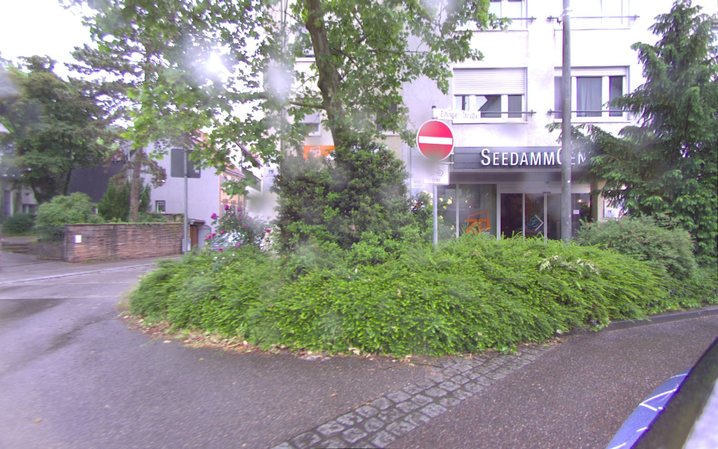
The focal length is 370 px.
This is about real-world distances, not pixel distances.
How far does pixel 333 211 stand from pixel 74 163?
2978 cm

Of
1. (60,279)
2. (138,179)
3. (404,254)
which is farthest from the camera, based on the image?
(138,179)

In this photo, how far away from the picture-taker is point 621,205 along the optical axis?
7966mm

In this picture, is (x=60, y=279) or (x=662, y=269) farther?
(x=60, y=279)

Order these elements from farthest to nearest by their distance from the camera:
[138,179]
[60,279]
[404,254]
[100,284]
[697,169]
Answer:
[138,179] > [60,279] > [100,284] > [697,169] > [404,254]

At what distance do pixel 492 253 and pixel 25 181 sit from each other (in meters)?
29.4

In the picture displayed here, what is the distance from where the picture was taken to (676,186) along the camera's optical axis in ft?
23.5

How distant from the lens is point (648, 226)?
654 centimetres

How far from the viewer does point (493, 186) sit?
1379 cm

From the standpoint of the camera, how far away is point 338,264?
5.13 metres

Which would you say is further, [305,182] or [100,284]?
[100,284]

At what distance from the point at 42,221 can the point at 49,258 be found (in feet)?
6.45

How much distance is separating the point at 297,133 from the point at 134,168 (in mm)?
22485

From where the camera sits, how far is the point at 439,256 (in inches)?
203

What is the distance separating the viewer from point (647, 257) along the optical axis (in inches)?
254

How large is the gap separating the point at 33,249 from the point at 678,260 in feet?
84.3

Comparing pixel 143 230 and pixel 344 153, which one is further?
pixel 143 230

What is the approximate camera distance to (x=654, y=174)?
27.9 ft

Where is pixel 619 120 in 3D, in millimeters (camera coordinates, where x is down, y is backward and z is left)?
(-2798, -10792, -7701)

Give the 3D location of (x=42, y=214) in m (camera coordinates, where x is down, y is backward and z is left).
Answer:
(-0.25, -18.87, 15.85)

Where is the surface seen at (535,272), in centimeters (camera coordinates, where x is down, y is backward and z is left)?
(68, -502, -245)

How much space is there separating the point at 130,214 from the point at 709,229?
89.3ft

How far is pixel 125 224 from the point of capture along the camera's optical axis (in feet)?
72.3
